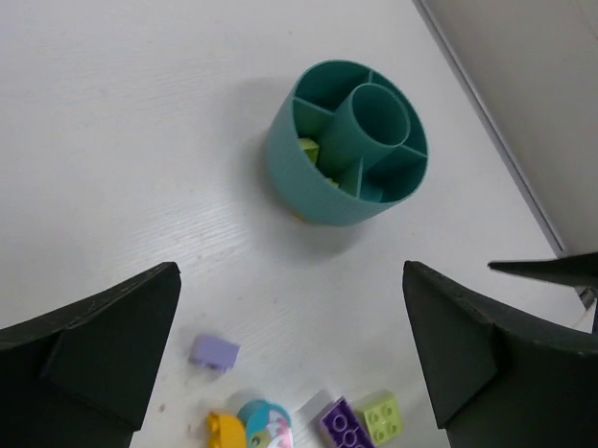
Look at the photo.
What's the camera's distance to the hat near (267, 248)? I'd need a view that shows the hat, and this one doesn't.
depth check: point (210, 40) beyond the yellow brick near (221, 430)? yep
